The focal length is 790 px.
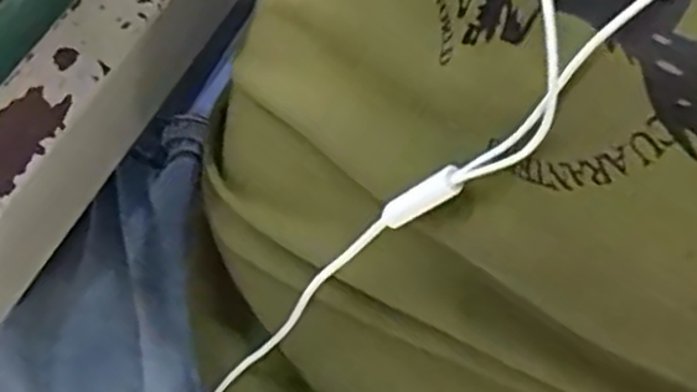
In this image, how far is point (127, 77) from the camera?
14.30 inches

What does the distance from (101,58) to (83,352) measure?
15.2cm

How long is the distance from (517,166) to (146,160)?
29.5 centimetres

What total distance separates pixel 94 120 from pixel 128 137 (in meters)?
0.051

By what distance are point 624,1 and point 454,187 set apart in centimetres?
6.8

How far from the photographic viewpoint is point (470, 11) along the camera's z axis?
0.645ft

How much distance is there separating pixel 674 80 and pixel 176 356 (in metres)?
0.287

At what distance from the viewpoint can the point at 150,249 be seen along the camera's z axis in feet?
1.319

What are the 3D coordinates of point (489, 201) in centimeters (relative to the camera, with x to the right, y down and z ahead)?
(3.4, 0.1, 20.2)

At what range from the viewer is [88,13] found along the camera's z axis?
0.358 meters

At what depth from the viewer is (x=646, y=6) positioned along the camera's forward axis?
151 mm

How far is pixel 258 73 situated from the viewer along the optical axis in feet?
1.015

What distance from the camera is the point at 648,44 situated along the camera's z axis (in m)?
0.153

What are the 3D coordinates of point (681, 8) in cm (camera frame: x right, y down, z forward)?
(5.8, -3.4, 14.7)

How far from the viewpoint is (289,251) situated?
297 millimetres

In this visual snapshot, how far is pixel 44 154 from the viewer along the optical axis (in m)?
0.327

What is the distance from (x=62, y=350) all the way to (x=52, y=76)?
0.147m

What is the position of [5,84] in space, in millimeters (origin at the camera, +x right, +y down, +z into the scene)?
(-156, -50, 336)
